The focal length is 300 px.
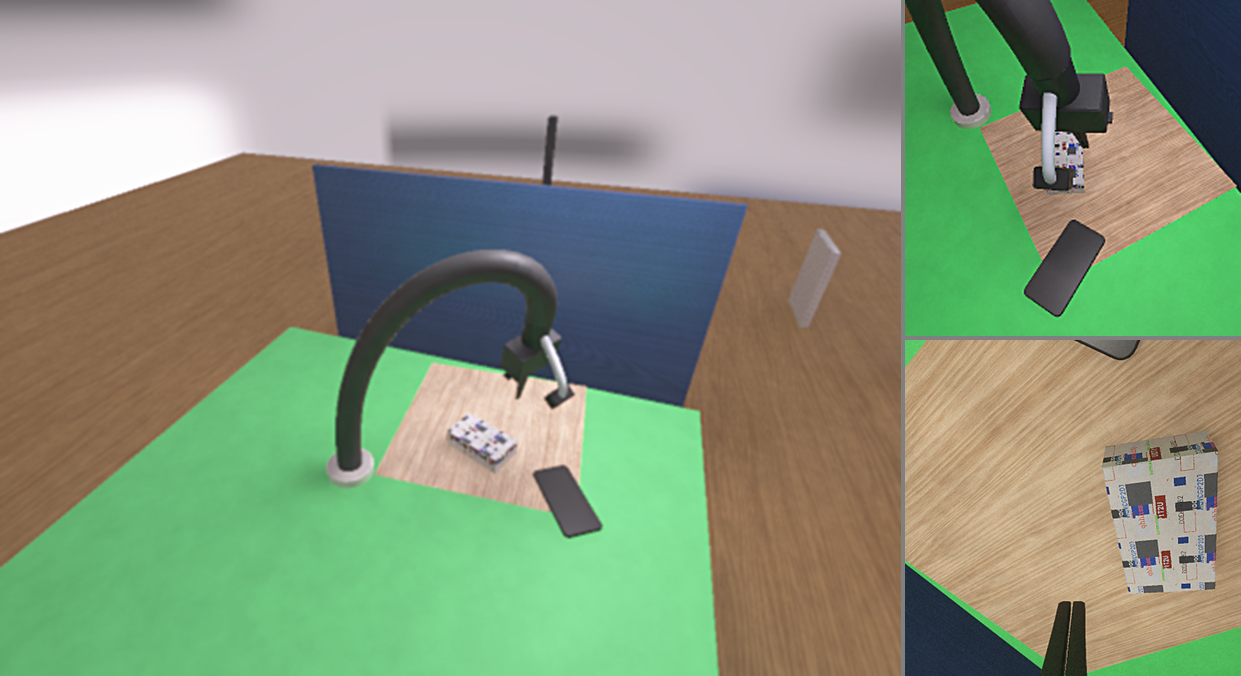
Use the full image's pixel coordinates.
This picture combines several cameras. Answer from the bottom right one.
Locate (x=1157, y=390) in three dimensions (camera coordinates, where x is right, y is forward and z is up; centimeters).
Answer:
(5.6, 19.4, 7.8)

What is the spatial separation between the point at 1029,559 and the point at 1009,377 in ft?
0.570

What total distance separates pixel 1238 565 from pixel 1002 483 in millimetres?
228

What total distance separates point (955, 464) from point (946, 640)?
468 mm

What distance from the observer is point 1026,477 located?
250mm

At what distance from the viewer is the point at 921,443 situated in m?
0.248

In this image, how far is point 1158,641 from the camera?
1.159 feet

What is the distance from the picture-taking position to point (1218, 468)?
0.711ft

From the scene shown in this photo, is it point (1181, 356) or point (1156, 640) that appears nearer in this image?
point (1181, 356)

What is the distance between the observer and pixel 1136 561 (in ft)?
0.768

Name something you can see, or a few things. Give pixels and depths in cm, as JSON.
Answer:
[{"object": "box", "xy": [1165, 510], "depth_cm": 20.3}]

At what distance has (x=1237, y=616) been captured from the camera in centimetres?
30.7

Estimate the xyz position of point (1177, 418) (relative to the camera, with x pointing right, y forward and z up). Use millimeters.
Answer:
(73, 202, 62)

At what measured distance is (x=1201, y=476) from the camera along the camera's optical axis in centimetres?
18.3

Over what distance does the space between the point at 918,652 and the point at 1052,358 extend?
55.7 centimetres

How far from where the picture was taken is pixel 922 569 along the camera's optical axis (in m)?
0.341
